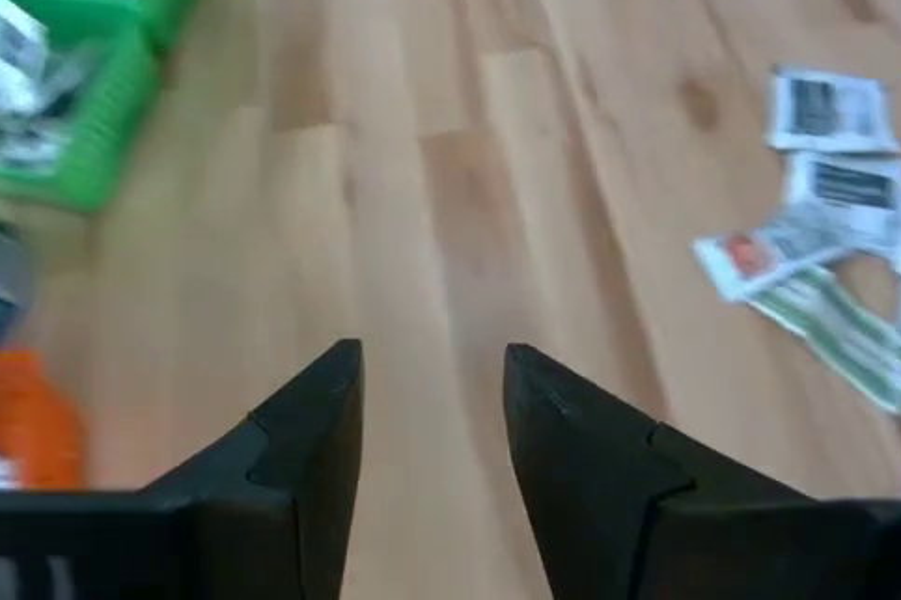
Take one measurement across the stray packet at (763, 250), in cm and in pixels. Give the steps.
Physical span ≈ 6.6 cm
Edge pixels: (708, 275), (831, 221)
Span in pixels = √((831 − 708)² + (275 − 221)²) = 134 px
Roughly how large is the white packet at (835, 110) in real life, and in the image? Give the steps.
Physical span ≈ 5.8 cm
Edge pixels: (770, 108), (889, 113)
Span in pixels = √((889 − 770)² + (113 − 108)²) = 119 px
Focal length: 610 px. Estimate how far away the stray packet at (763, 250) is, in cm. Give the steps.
Depth = focal length × physical span / span in pixels = 610 × 6.6 / 134 = 30.0 cm
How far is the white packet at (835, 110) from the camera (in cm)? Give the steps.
Depth = focal length × physical span / span in pixels = 610 × 5.8 / 119 = 29.7 cm
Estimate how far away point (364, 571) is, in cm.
24.7
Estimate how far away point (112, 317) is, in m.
0.30
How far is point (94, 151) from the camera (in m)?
0.31
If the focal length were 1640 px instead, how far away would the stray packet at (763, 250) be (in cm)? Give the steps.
Depth = focal length × physical span / span in pixels = 1640 × 6.6 / 134 = 80.8 cm
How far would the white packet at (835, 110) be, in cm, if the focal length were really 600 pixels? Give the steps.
Depth = focal length × physical span / span in pixels = 600 × 5.8 / 119 = 29.2 cm
